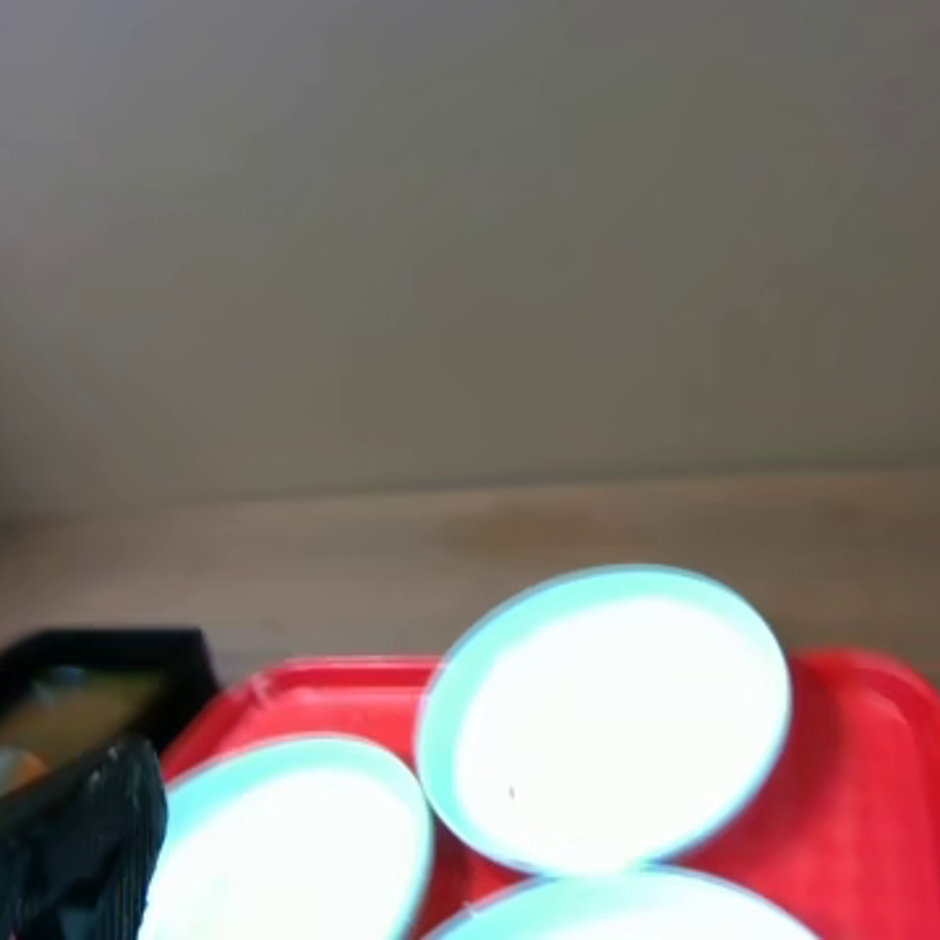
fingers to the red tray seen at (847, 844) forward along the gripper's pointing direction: 17.6cm
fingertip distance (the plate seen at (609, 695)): 36.4cm
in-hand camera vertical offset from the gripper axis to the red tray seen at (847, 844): 21.0cm down
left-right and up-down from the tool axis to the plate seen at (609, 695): 1.9cm right, 22.5cm down
